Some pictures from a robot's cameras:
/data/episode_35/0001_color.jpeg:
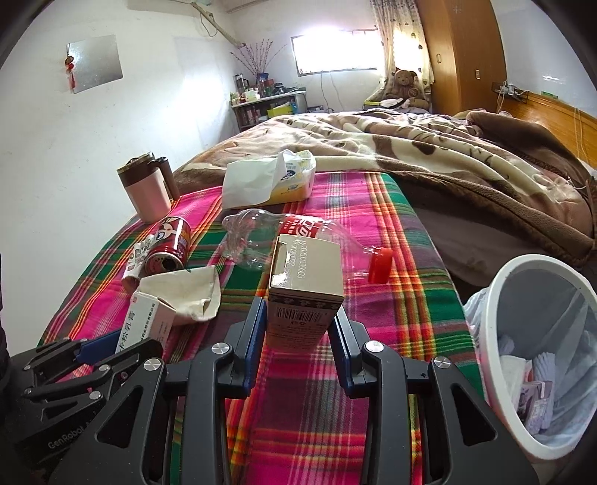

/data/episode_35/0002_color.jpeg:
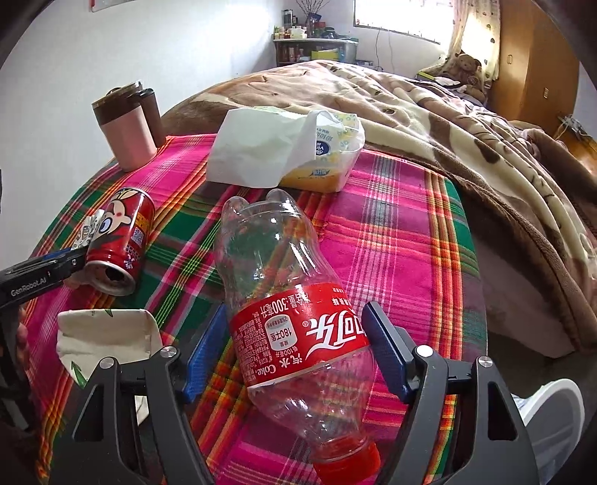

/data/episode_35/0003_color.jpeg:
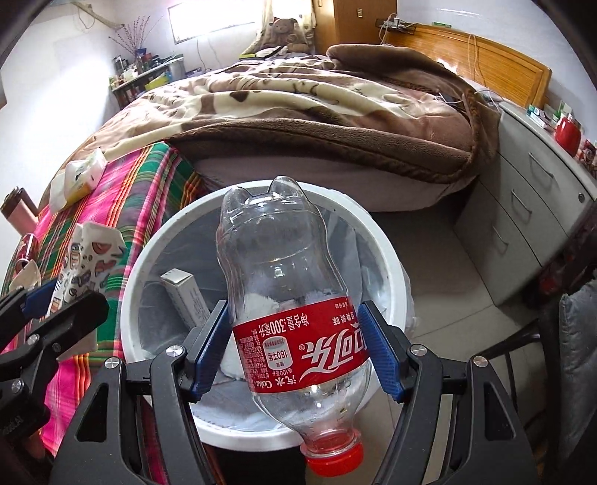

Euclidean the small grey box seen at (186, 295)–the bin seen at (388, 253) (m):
0.183
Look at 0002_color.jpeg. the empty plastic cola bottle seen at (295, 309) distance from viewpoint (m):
0.092
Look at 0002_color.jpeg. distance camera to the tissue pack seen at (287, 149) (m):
0.189
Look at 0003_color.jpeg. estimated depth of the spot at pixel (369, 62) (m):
0.705
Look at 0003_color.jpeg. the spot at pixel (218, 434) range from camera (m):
0.103
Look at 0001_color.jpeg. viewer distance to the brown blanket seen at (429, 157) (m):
0.531
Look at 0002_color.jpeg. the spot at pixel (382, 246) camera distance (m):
0.175
